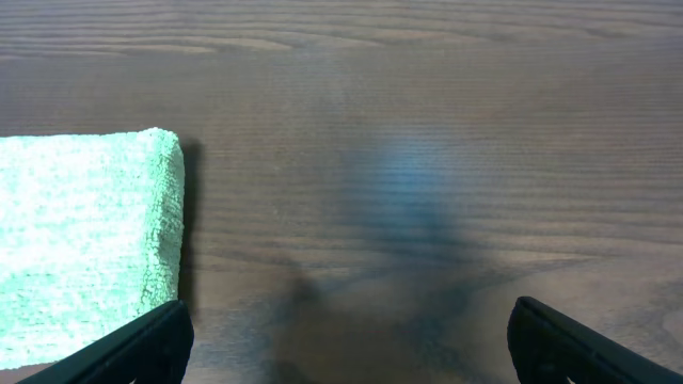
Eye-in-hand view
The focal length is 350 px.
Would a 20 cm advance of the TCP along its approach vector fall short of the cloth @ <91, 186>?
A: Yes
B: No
B

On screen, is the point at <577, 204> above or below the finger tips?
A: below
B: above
B

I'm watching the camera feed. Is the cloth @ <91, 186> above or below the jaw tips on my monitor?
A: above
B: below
A

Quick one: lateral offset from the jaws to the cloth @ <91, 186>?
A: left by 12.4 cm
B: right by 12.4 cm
A

